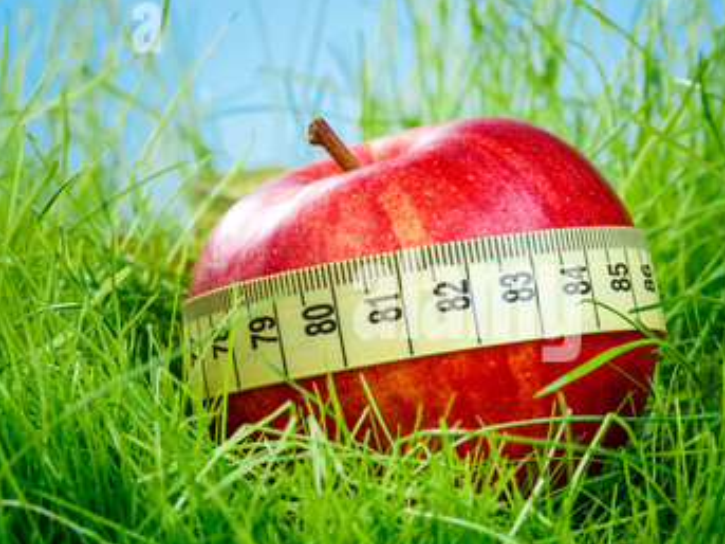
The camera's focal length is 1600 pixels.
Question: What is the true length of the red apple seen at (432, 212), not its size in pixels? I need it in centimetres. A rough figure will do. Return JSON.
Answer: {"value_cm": 7}

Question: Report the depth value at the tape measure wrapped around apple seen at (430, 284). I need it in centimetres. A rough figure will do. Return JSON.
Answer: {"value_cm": 24}

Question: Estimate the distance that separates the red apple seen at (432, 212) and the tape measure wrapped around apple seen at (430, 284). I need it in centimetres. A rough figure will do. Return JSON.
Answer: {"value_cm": 1}

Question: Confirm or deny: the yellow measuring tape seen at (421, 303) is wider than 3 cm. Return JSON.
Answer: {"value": false}

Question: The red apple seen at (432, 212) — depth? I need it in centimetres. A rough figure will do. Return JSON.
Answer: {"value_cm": 24}

